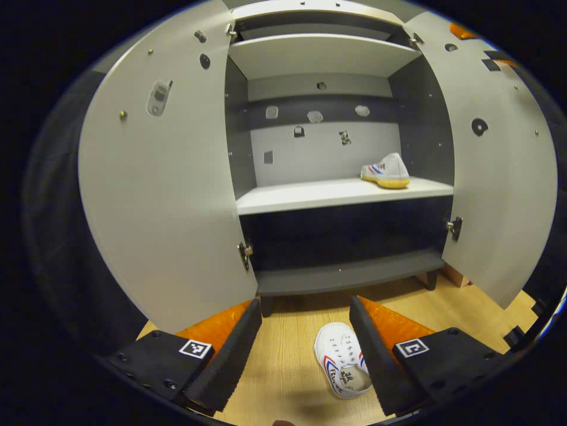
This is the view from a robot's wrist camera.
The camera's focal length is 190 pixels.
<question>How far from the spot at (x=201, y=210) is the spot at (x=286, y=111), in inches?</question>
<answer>20.2</answer>
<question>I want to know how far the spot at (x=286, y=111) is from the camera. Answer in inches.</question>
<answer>22.0</answer>
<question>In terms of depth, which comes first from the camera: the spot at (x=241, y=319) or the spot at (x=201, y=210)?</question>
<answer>spot at (x=241, y=319)</answer>
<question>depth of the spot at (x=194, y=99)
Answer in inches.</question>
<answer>7.7</answer>
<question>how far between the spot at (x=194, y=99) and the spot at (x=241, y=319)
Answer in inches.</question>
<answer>11.4</answer>
